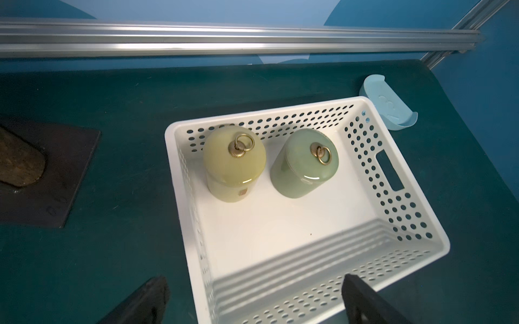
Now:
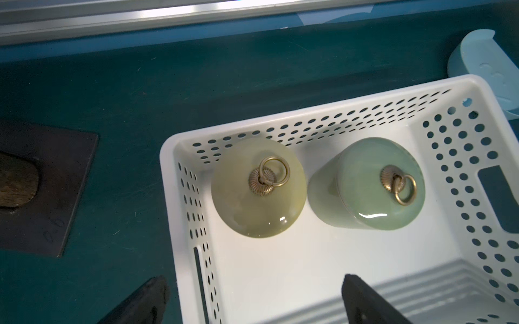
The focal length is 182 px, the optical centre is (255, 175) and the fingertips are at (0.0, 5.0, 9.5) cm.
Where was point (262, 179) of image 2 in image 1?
[237, 146]
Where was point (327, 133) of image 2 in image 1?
[281, 132]
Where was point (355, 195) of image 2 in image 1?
[297, 161]
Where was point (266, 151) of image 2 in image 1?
[239, 132]
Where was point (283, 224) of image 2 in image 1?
[252, 176]
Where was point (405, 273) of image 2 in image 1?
[341, 229]
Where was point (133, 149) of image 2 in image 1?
[130, 144]
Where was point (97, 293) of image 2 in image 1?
[96, 257]
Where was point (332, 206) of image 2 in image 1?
[286, 180]
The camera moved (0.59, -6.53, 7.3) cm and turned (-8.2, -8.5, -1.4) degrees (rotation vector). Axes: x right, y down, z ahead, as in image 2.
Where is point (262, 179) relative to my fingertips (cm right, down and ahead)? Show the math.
Same point in image 1: (237, 146)
Lens distortion: small
Without the rotation = (237, 146) rotated by (8.2, 8.5, 1.4) degrees = (265, 118)
Disparity in y = 118 − 179 = -61 px
Pixels from centre = 118 − 175 = -57 px
Depth = (focal length × move down − pixels from centre × move ahead) / disparity = (182 × (-6.53) − (-57) × 7.3) / (-61) = (-1188.46 − (-416.1)) / (-61) = -772.36 / (-61) = 12.7 cm
Right of the camera = (x − centre x) × depth / focal length = (262 − 255) × 12.7 / 182 = 0.5 cm
Down from the camera = (y − centre y) × depth / focal length = (179 − 175) × 12.7 / 182 = 0.3 cm
From the fingertips = (right, down, depth) − fingertips = (0.5, 0.3, 12.7) − (0.0, 5.0, 9.5) = (0.5, -4.7, 3.2) cm
Between the fingers? no
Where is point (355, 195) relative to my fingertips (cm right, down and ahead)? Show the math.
Same point in image 1: (297, 161)
Lens distortion: small
Without the rotation = (297, 161) rotated by (8.2, 8.5, 1.4) degrees = (329, 134)
Disparity in y = 134 − 195 = -61 px
Pixels from centre = 134 − 175 = -41 px
Depth = (focal length × move down − pixels from centre × move ahead) / disparity = (182 × (-6.53) − (-41) × 7.3) / (-61) = (-1188.46 − (-299.3)) / (-61) = -889.16 / (-61) = 14.6 cm
Right of the camera = (x − centre x) × depth / focal length = (355 − 255) × 14.6 / 182 = 8.0 cm
Down from the camera = (y − centre y) × depth / focal length = (195 − 175) × 14.6 / 182 = 1.6 cm
From the fingertips = (right, down, depth) − fingertips = (8.0, 1.6, 14.6) − (0.0, 5.0, 9.5) = (8.0, -3.4, 5.1) cm
Between the fingers? no
